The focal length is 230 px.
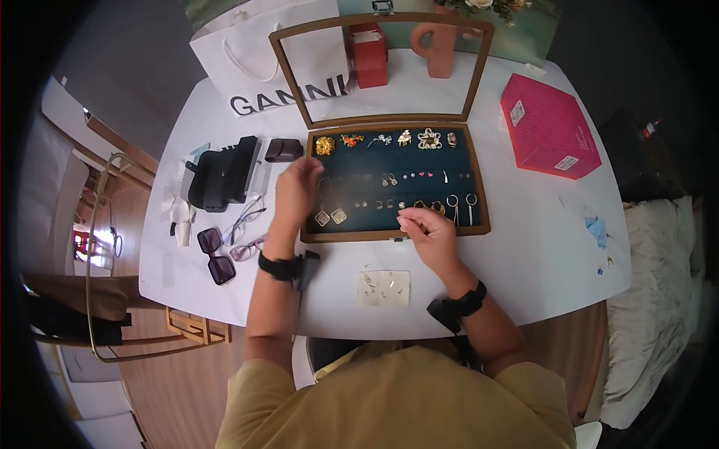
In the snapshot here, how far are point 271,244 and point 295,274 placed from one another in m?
0.07

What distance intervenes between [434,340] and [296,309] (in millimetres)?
303

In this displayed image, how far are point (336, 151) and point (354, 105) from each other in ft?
0.47

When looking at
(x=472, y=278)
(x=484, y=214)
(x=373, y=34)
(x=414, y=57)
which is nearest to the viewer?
(x=472, y=278)

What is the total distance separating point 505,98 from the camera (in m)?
0.45

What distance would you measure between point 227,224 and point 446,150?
1.687 ft

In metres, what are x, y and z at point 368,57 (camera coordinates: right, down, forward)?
(-0.005, -0.427, 0.459)

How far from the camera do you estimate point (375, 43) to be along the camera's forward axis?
0.44m

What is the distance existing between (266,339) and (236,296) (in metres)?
0.17

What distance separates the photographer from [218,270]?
0.44 metres

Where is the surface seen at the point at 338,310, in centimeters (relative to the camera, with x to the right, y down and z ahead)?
(-5.7, 15.2, 39.8)

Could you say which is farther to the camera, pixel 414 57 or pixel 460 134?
pixel 414 57

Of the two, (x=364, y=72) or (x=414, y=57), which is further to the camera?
(x=414, y=57)

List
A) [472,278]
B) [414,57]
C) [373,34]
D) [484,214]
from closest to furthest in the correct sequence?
[472,278] < [484,214] < [373,34] < [414,57]

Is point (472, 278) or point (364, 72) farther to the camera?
point (364, 72)

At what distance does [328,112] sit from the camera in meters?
0.49

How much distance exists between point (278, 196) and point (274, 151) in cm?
16.7

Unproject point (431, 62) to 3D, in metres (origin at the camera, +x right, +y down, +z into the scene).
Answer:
(0.163, -0.440, 0.478)

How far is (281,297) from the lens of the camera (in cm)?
33.7

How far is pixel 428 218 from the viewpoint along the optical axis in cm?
33.5

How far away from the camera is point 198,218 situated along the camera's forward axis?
481mm

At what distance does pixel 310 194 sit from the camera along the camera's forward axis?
0.36 m

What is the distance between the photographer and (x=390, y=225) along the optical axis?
414 millimetres
